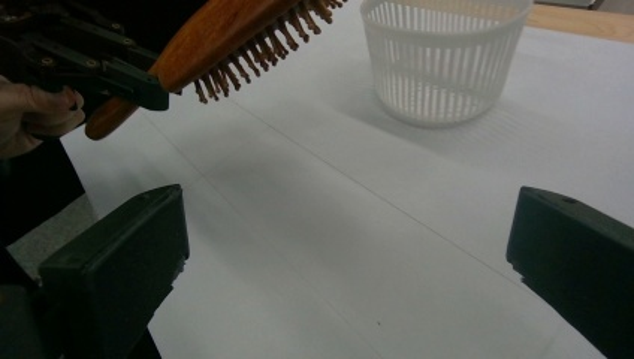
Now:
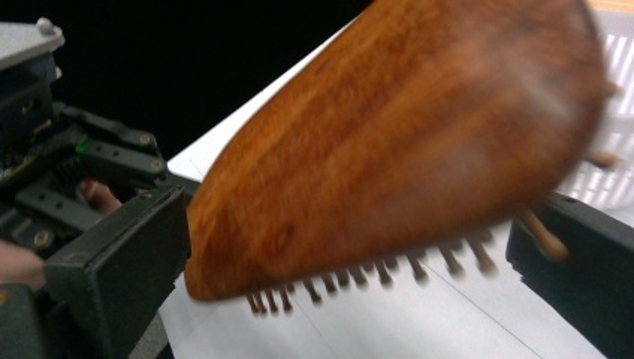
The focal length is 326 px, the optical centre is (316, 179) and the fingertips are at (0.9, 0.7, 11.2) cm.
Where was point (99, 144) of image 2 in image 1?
[79, 21]
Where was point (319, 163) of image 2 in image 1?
out of view
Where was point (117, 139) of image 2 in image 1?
[93, 21]
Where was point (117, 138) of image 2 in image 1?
[93, 20]
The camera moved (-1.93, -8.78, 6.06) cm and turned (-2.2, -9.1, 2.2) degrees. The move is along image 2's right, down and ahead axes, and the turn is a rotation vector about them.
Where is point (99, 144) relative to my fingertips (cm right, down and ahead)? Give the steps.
In image 1: (79, 21)
Lens distortion: small
Without the rotation = (79, 21) rotated by (2.2, 9.1, -2.2) degrees = (142, 29)
Disparity in y = 29 − 144 = -115 px
Pixels from centre = 29 − 179 = -150 px
Depth = (focal length × move down − pixels from centre × move ahead) ÷ disparity = (326 × (-8.78) − (-150) × 6.06) ÷ (-115) = (-2862.28 − (-909)) ÷ (-115) = -1953.28 ÷ (-115) = 17.0 cm
Right of the camera = (x − centre x) × depth ÷ focal length = (99 − 316) × 17.0 ÷ 326 = -11.3 cm
Down from the camera = (y − centre y) × depth ÷ focal length = (144 − 179) × 17.0 ÷ 326 = -1.8 cm
From the fingertips = (right, down, depth) − fingertips = (-11.3, -1.8, 17.0) − (0.9, 0.7, 11.2) = (-12.2, -2.5, 5.8) cm
Between the fingers? no
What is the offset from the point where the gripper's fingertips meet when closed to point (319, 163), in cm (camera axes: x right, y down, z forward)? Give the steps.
In image 1: out of view, so can't triangulate
Depth ≈ 6.9 cm
Right of the camera = (x − centre x) × depth ÷ focal length = (319 − 316) × 6.9 ÷ 326 = 0.1 cm
Down from the camera = (y − centre y) × depth ÷ focal length = (163 − 179) × 6.9 ÷ 326 = -0.3 cm
From the fingertips = (right, down, depth) − fingertips = (0.1, -0.3, 6.9) − (0.9, 0.7, 11.2) = (-0.8, -1.0, -4.3) cm
Between the fingers? no
